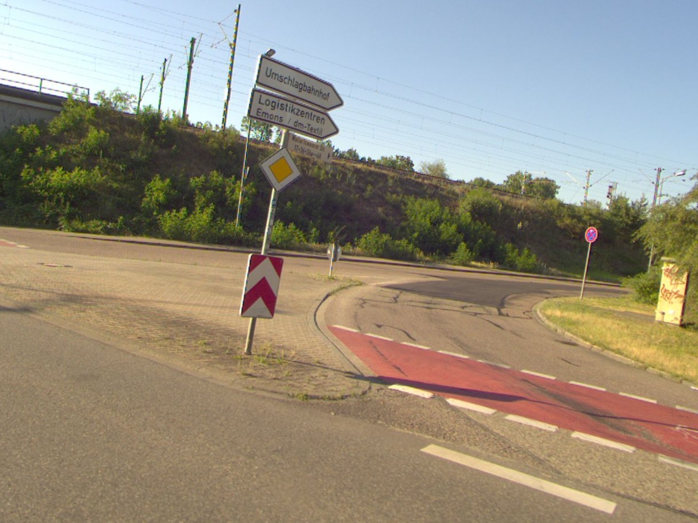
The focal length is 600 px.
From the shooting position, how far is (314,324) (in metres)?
10.9

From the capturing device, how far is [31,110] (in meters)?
34.7

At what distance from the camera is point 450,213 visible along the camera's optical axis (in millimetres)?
45553

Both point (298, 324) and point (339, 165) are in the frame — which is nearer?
point (298, 324)

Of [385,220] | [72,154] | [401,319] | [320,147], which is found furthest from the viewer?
[385,220]

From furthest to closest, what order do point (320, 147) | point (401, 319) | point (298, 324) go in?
point (401, 319) → point (298, 324) → point (320, 147)

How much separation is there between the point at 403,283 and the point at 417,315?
833 centimetres

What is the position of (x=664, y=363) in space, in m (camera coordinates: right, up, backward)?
(6.26, -1.94, -12.12)

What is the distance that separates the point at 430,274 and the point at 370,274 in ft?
17.8

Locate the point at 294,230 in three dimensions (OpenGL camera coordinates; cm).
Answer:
(-274, 146, -2981)

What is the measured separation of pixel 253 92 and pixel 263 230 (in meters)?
25.3

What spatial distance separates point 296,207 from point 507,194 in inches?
1079

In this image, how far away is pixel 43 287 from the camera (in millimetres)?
10660

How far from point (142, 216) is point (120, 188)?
252 cm

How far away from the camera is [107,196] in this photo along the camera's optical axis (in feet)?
92.8

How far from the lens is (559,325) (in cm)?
1623

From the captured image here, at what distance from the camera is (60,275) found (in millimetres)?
12492

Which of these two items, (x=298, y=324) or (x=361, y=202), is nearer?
(x=298, y=324)

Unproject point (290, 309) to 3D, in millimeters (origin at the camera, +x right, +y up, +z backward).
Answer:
(-1208, -934, -12380)

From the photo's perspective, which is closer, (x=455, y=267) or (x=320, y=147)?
(x=320, y=147)

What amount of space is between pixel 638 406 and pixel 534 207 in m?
47.1

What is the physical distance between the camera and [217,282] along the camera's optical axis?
15232 millimetres

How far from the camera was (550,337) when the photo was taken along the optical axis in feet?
49.1
